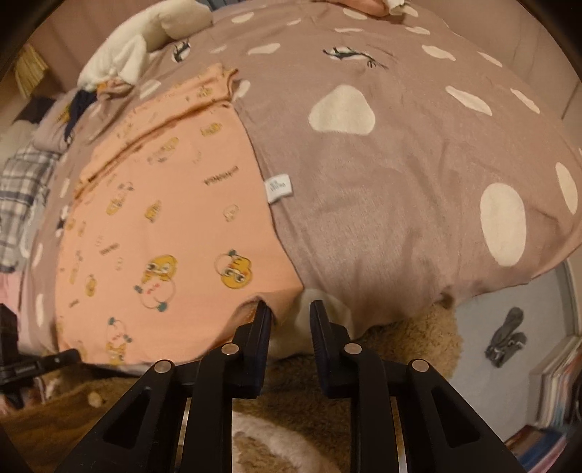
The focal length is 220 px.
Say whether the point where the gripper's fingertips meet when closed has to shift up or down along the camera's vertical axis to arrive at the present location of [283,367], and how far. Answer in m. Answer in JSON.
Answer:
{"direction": "down", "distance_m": 0.049}

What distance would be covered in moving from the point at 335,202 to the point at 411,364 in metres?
0.107

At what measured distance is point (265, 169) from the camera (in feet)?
0.542

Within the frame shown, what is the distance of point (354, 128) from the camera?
158 mm

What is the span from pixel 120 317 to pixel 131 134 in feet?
0.981

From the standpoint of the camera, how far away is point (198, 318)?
14.0cm

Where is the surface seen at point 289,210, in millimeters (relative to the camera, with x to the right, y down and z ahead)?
(-1, -26, 148)

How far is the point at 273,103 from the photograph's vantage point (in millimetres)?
205

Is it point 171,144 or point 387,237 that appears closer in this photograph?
point 387,237

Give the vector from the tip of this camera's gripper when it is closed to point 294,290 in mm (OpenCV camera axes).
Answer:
(1, -13, 5)

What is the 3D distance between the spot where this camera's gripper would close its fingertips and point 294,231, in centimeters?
5.0

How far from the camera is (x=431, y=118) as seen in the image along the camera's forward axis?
6.14 inches

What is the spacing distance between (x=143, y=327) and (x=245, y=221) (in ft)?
0.397

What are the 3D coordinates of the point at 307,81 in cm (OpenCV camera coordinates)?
(2.0, -20.2, 21.3)

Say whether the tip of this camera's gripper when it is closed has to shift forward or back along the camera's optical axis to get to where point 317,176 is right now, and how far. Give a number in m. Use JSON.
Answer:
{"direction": "forward", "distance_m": 0.022}

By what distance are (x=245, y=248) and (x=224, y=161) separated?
0.086 m

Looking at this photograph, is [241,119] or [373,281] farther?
[241,119]

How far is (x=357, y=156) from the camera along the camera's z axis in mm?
150

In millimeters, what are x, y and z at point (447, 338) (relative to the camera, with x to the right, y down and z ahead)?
(124, 70, 136)

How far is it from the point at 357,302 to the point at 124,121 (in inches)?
21.07

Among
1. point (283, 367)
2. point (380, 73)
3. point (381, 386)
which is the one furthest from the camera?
point (380, 73)

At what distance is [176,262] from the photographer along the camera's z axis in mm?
157

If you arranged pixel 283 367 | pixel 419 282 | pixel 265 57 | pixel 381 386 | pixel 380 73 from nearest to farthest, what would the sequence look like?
1. pixel 381 386
2. pixel 419 282
3. pixel 283 367
4. pixel 380 73
5. pixel 265 57

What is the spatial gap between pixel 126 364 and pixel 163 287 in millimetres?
89

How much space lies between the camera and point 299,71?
229 mm

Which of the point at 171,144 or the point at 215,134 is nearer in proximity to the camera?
the point at 215,134

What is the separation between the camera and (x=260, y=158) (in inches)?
6.74
